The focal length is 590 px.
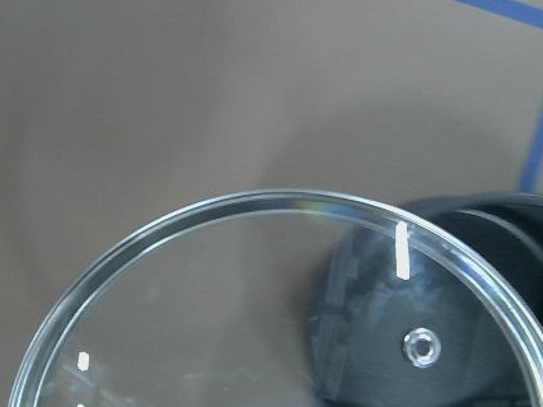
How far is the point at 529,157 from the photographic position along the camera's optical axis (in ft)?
1.121

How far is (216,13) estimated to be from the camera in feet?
1.073

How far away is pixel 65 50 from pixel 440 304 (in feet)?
0.775

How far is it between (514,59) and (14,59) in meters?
0.278

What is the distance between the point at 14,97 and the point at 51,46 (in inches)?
1.37

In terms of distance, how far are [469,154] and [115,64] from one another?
8.09 inches

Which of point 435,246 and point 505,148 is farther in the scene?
point 505,148

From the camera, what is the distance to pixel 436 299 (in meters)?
0.243

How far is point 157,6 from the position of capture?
1.067 ft

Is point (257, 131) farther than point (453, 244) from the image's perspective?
Yes

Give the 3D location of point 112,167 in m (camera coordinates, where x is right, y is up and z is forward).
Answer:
(-0.090, 0.020, 0.330)

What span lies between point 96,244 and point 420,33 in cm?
21.7

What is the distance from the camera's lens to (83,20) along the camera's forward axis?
1.061ft

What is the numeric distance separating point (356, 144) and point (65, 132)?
0.537 ft

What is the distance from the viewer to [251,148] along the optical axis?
333 mm

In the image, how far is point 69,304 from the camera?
0.201m

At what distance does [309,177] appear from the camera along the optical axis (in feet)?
1.104

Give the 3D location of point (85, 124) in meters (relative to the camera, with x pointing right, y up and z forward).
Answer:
(-0.104, 0.044, 0.327)

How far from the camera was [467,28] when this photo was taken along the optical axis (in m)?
0.335

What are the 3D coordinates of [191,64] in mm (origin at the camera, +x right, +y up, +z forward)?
(-45, 77, 328)
